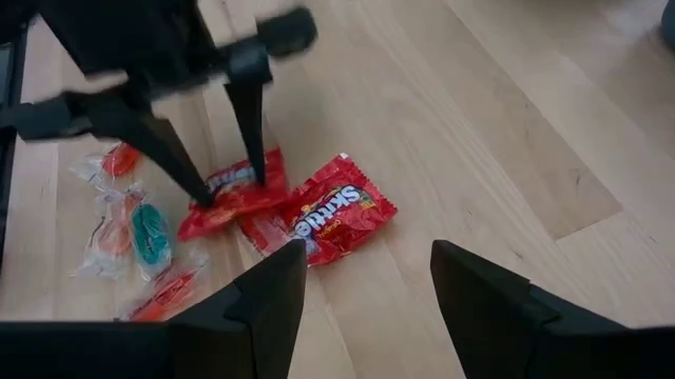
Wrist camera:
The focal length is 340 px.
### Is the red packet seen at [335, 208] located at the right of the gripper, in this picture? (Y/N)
N

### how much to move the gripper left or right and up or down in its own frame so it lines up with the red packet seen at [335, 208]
left by 0.5 inches, then down by 1.2 inches

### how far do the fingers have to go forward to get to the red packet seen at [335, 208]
4.2 inches

